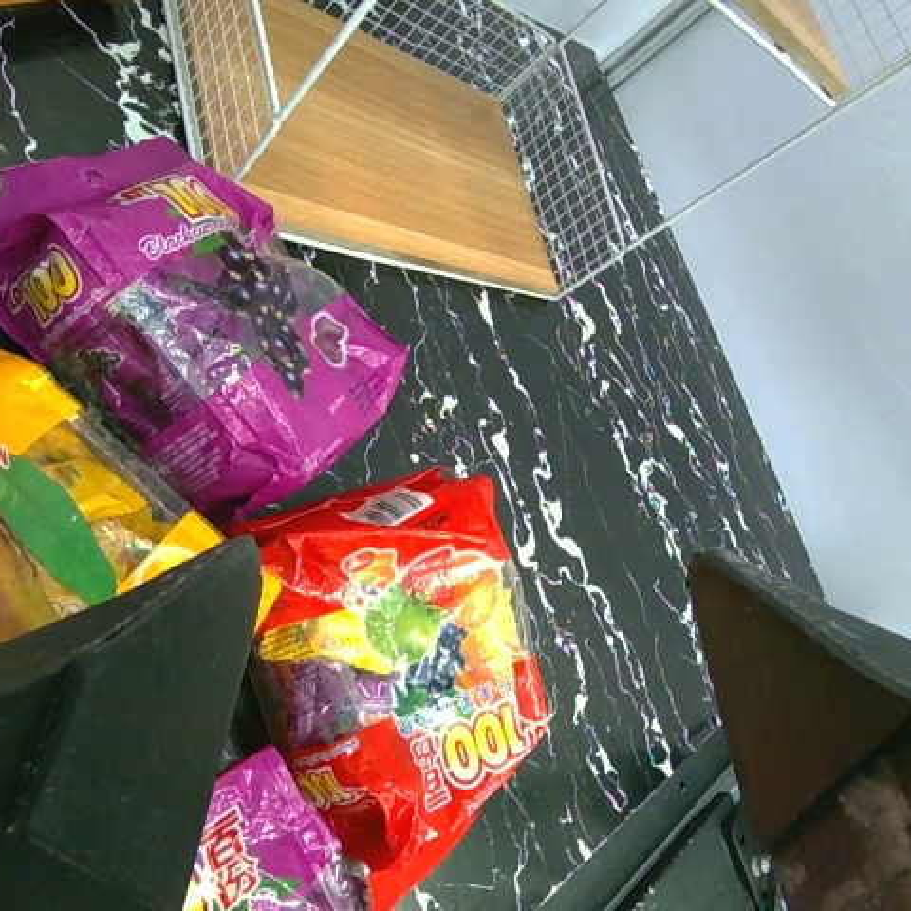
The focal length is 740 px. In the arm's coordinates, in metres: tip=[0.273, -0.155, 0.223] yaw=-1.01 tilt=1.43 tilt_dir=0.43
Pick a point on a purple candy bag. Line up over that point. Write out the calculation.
Purple candy bag: at (268, 849)
Going straight down, the gripper lands at: (113, 707)
Offset right in the image ≈ 0.051 m
Offset up in the image ≈ -0.049 m
Image right, in the arm's axes = (cos(yaw), sin(yaw)) = (cos(-1.01), sin(-1.01)) = (0.532, -0.847)
Image up, in the arm's axes = (-sin(yaw), cos(yaw)) = (0.847, 0.532)
Move = offset right × image right + offset up × image up = 0.051 × (0.532, -0.847) + (-0.049) × (0.847, 0.532) = (-0.014, -0.069) m
New position = tip + move = (0.273, -0.155) + (-0.014, -0.069) = (0.259, -0.224) m
Distance to move = √((-0.014)² + (-0.069)²) = 0.070 m
Already lined up (within 0.02 m)? 0.070 ≥ 0.02, so no
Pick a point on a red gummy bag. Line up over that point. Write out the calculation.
Red gummy bag: at (395, 663)
Going straight down, the gripper lands at: (113, 707)
Offset right in the image ≈ 0.097 m
Offset up in the image ≈ 0.025 m
Image right, in the arm's axes = (cos(yaw), sin(yaw)) = (cos(-1.01), sin(-1.01)) = (0.532, -0.847)
Image up, in the arm's axes = (-sin(yaw), cos(yaw)) = (0.847, 0.532)
Move = offset right × image right + offset up × image up = 0.097 × (0.532, -0.847) + 0.025 × (0.847, 0.532) = (0.073, -0.069) m
New position = tip + move = (0.273, -0.155) + (0.073, -0.069) = (0.346, -0.224) m
Distance to move = √(0.073² + (-0.069)²) = 0.100 m
Already lined up (within 0.02 m)? 0.100 ≥ 0.02, so no
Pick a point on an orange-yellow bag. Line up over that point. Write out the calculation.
Orange-yellow bag: at (19, 517)
Going straight down, the gripper lands at: (113, 707)
Offset right in the image ≈ -0.060 m
Offset up in the image ≈ 0.039 m
Image right, in the arm's axes = (cos(yaw), sin(yaw)) = (cos(-1.01), sin(-1.01)) = (0.532, -0.847)
Image up, in the arm's axes = (-sin(yaw), cos(yaw)) = (0.847, 0.532)
Move = offset right × image right + offset up × image up = -0.060 × (0.532, -0.847) + 0.039 × (0.847, 0.532) = (0.001, 0.072) m
New position = tip + move = (0.273, -0.155) + (0.001, 0.072) = (0.274, -0.083) m
Distance to move = √(0.001² + 0.072²) = 0.072 m
Already lined up (within 0.02 m)? 0.072 ≥ 0.02, so no
